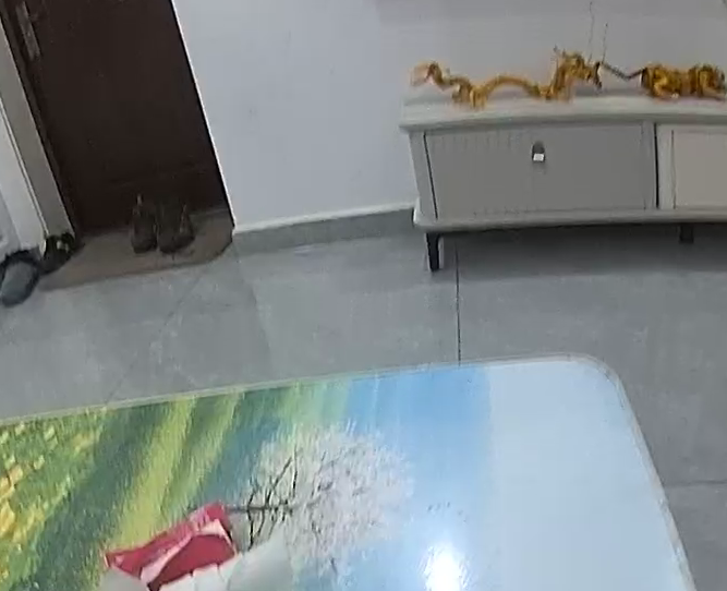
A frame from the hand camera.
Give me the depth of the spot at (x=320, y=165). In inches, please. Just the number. 79.4
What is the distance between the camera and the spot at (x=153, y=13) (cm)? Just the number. 242.0
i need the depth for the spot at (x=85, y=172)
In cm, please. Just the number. 274.3
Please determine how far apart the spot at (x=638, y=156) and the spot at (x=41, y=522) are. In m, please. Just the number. 1.598
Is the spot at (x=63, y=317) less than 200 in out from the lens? Yep
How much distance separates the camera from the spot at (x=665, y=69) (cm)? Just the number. 163.8
